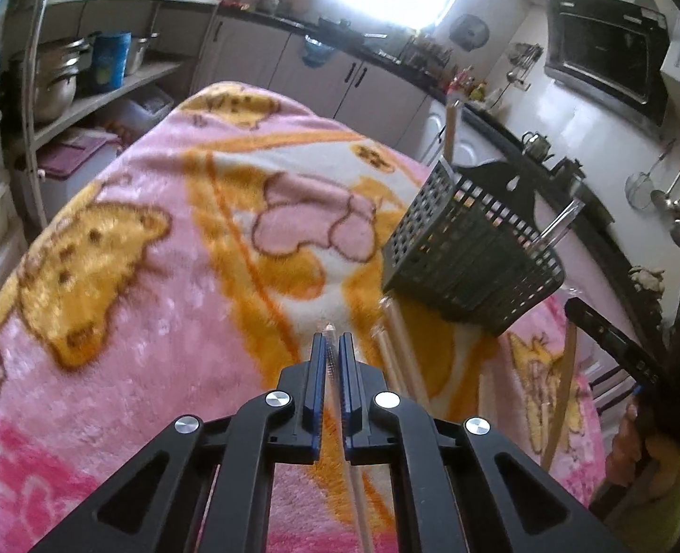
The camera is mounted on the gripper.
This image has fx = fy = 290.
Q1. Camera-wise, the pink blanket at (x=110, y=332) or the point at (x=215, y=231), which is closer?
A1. the pink blanket at (x=110, y=332)

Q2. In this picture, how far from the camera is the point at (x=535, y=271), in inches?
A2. 10in

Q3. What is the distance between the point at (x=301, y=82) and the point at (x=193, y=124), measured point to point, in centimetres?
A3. 128cm

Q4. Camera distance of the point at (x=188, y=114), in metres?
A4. 0.33m

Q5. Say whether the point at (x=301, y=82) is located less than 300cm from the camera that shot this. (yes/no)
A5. yes

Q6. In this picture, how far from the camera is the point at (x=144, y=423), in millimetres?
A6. 118mm

